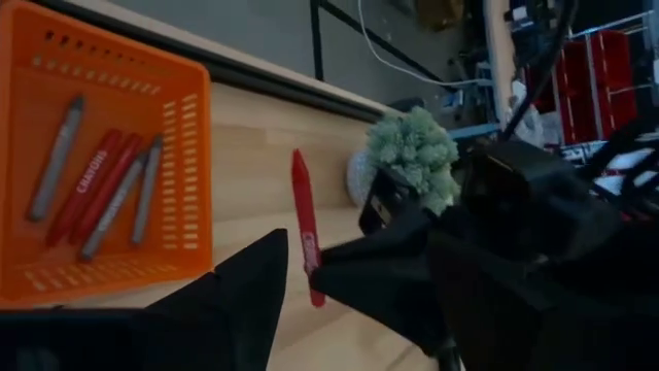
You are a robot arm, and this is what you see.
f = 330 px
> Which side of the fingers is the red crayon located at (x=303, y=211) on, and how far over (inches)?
0.9 inches to the left
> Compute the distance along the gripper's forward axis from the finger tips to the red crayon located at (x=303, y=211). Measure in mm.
32 millimetres
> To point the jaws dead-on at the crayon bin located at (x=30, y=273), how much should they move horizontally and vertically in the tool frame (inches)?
7.2 inches to the left, 2.2 inches down
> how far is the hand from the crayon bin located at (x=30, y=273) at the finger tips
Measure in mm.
203 millimetres
